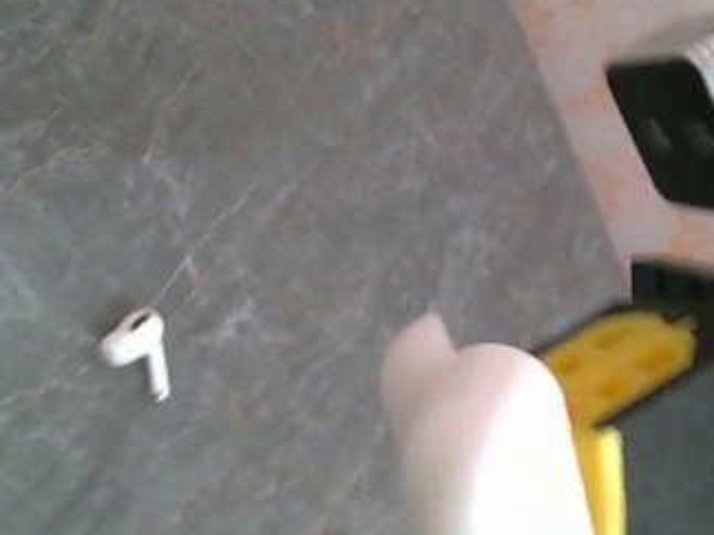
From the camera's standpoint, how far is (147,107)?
36.9 centimetres

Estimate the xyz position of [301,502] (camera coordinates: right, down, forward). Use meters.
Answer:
(-0.022, 0.098, 0.369)

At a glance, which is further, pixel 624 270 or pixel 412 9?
pixel 624 270

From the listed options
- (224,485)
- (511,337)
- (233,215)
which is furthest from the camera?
(511,337)

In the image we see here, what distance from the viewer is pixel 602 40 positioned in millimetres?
655

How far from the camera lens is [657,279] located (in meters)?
0.23

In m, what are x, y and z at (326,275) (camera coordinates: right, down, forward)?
(-0.014, 0.004, 0.414)

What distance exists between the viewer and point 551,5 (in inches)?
26.37

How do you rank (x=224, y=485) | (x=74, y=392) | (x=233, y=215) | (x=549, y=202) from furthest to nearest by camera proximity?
(x=549, y=202) > (x=233, y=215) > (x=224, y=485) > (x=74, y=392)

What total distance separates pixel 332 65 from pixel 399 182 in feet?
0.23

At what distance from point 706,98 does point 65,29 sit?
10.26 inches

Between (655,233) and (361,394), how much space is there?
0.37 m

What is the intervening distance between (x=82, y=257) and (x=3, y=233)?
0.095 feet

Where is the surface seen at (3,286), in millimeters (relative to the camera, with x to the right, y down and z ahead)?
(-117, 6, 306)

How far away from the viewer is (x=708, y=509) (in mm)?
173

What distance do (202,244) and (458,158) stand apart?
0.20 meters

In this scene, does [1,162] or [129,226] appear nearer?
[1,162]

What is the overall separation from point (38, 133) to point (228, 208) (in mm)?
83

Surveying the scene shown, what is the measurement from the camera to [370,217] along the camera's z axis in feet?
1.47

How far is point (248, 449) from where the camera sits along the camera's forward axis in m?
0.36

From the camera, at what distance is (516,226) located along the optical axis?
21.54 inches

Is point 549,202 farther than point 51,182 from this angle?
Yes

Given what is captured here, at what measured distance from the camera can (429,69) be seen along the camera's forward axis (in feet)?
1.72
